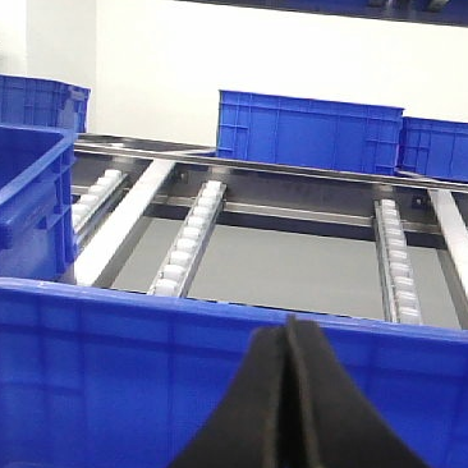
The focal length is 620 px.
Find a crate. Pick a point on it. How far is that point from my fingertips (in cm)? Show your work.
Where the fingertips would meet: pixel (287, 371), depth ≈ 11.7 cm
Crate: pixel (345, 137), depth ≈ 130.3 cm
Forward = object depth - fingertip depth = 130.3 - 11.7 = 118.6 cm
Right of the fingertips ≈ 12.9 cm
Down from the fingertips ≈ -16.6 cm
Total distance = sqrt(forward^2 + right^2 + down^2) = sqrt(118.6^2 + 12.9^2 + (-16.6)^2) = 120.4 cm
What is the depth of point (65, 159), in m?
0.676
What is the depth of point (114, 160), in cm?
102.6
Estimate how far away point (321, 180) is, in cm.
101.6
